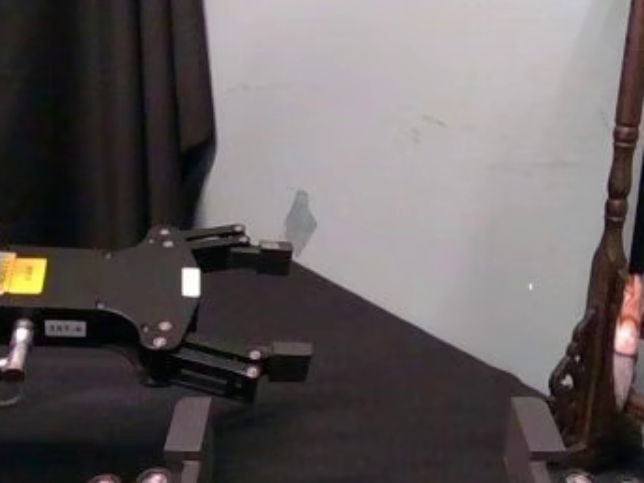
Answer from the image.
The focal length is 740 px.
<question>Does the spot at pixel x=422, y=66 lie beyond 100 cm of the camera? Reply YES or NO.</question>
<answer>NO</answer>
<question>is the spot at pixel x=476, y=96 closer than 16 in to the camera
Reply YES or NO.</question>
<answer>NO</answer>
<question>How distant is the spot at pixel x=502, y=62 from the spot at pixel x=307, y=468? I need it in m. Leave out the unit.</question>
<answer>0.317</answer>
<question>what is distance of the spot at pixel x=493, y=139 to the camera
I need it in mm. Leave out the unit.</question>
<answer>559</answer>
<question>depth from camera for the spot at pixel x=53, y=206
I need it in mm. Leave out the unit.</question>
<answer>967</answer>
